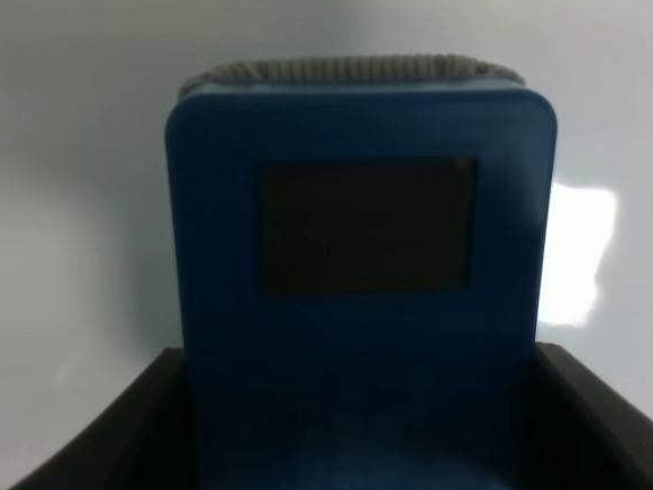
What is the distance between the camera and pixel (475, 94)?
3.6 in.

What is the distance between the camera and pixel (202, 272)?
3.9 in.

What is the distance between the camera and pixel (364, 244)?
3.8 in.

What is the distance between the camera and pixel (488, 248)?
3.9 in.

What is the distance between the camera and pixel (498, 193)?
3.8 in.

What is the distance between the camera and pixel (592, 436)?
3.6 in.

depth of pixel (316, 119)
3.6 in.

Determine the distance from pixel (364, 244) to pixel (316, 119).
0.7 in.

